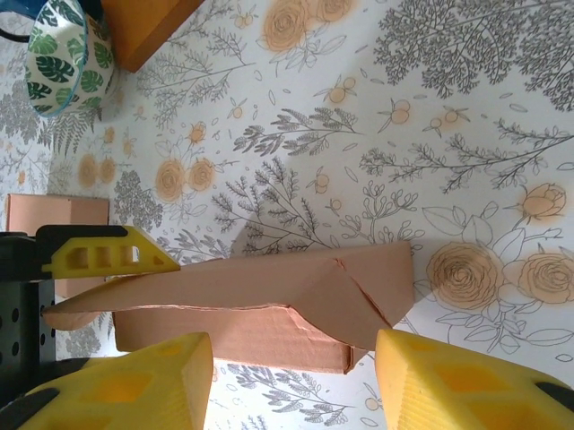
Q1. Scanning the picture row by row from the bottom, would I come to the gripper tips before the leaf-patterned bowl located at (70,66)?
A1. Yes.

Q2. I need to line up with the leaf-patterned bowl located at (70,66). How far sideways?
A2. Left by 24.9 cm.

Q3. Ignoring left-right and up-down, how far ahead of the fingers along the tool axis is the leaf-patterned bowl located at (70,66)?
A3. ~36.3 cm.

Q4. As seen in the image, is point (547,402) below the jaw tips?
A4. Yes.

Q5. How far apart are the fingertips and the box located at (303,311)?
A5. ~1.9 cm.

